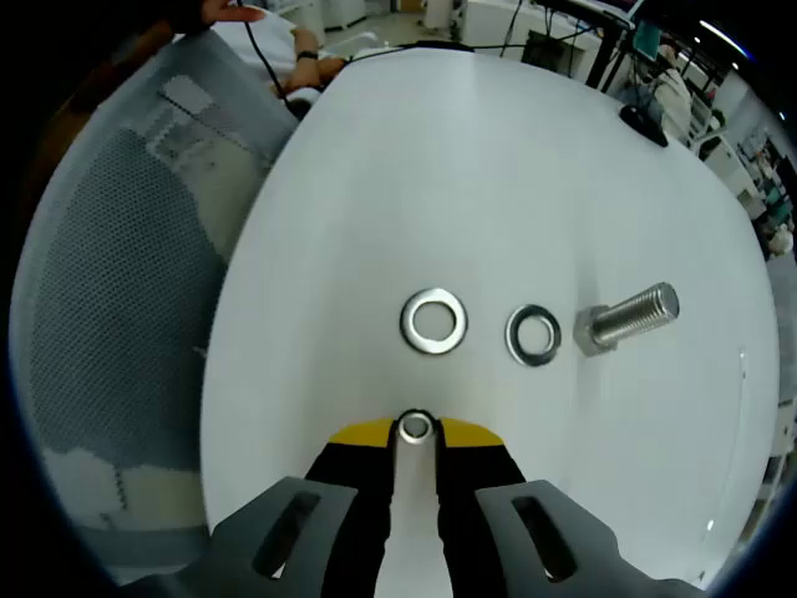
The small washer seen at (432,295) width, in millimeters?
Answer:
roughly 35 millimeters
Estimate the distance between the camera and the big silver bolt. I need it in millimeters.
Answer:
roughly 117 millimeters
From the camera, how far is the small washer seen at (432,295), in millimeters?
Answer:
roughly 143 millimeters
